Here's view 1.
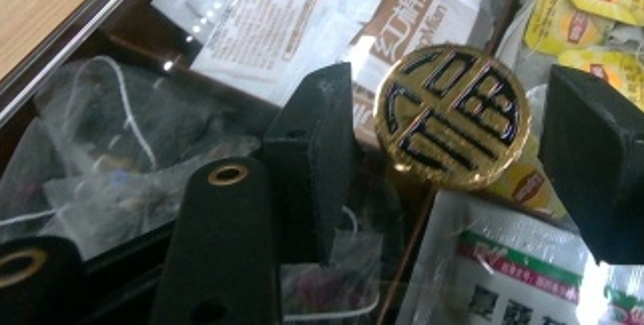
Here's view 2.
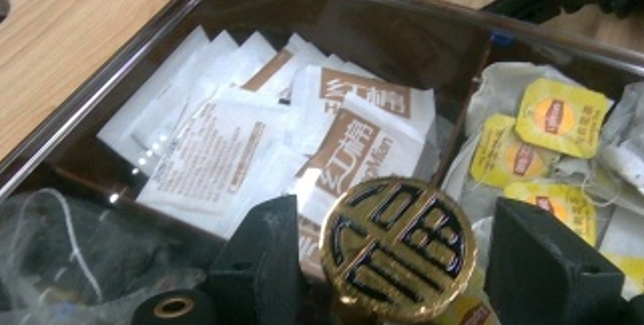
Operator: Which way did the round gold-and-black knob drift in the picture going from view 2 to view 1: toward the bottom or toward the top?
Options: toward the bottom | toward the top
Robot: toward the top
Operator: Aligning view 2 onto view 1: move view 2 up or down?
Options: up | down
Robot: up
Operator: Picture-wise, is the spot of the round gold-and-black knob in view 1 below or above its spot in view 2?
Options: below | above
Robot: above
